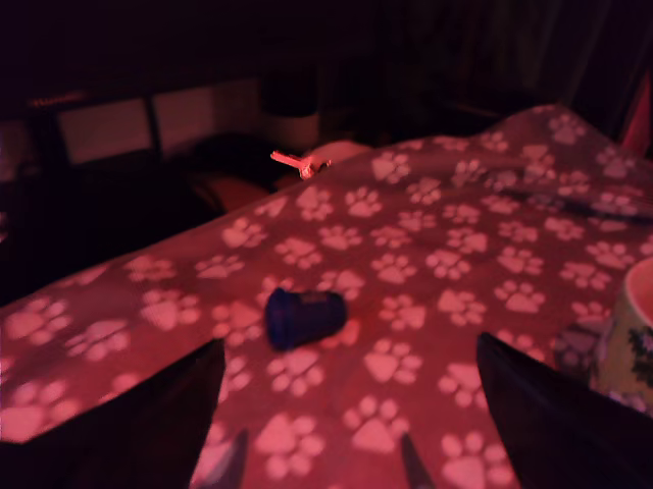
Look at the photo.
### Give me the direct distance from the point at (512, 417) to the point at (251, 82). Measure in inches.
Estimated: 19.0 inches.

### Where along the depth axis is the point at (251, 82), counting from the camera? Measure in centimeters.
The camera is 51.1 centimeters from the point at (251, 82).

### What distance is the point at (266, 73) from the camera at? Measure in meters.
I'd say 0.374 meters.

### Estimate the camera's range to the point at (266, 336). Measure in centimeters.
Roughly 28.1 centimeters from the viewpoint.

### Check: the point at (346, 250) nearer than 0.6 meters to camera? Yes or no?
Yes.

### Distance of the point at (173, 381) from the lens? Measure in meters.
That's 0.101 meters.

